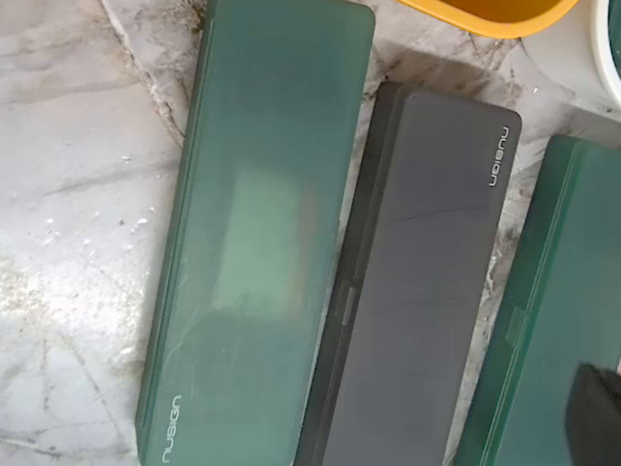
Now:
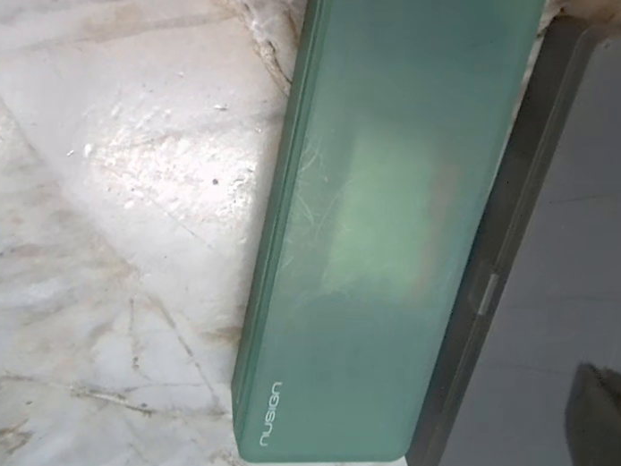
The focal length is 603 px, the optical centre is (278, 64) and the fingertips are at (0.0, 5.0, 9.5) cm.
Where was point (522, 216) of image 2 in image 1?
[368, 237]
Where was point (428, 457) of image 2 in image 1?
[311, 465]
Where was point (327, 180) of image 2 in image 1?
[214, 211]
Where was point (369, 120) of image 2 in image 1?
[246, 163]
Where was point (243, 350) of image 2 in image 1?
[146, 379]
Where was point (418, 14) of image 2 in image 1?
[278, 77]
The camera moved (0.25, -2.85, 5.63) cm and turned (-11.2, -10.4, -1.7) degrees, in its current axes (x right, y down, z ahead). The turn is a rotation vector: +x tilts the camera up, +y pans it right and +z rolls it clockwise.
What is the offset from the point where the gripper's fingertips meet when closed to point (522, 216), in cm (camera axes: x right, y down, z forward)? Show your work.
Match in image 1: (368, 237)
Lens distortion: small
Without the rotation = (368, 237) rotated by (11.2, 10.4, 1.7) degrees = (475, 123)
Disparity in y = 123 − 216 = -93 px
Pixels from centre = 123 − 64 = 59 px
Depth = (focal length × move down − pixels from centre × move ahead) / disparity = (603 × (-2.85) − 59 × 5.63) / (-93) = (-1718.55 − 332.17) / (-93) = -2050.72 / (-93) = 22.1 cm
Right of the camera ≈ 8.9 cm
Down from the camera ≈ 5.2 cm
Offset = (right, down, depth) − fingertips = (8.9, 5.2, 22.1) − (0.0, 5.0, 9.5) = (8.9, 0.2, 12.6) cm
Between the fingers? no
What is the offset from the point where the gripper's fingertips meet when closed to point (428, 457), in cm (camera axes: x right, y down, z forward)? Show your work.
Match in image 1: (311, 465)
Lens distortion: small
Without the rotation = (311, 465) rotated by (11.2, 10.4, 1.7) degrees = (405, 322)
Disparity in y = 322 − 457 = -135 px
Pixels from centre = 322 − 64 = 258 px
Depth = (focal length × move down − pixels from centre × move ahead) / disparity = (603 × (-2.85) − 258 × 5.63) / (-135) = (-1718.55 − 1452.54) / (-135) = -3171.09 / (-135) = 23.5 cm
Right of the camera ≈ 5.8 cm
Down from the camera ≈ 14.3 cm
Offset = (right, down, depth) − fingertips = (5.8, 14.3, 23.5) − (0.0, 5.0, 9.5) = (5.8, 9.3, 14.0) cm
Between the fingers? no
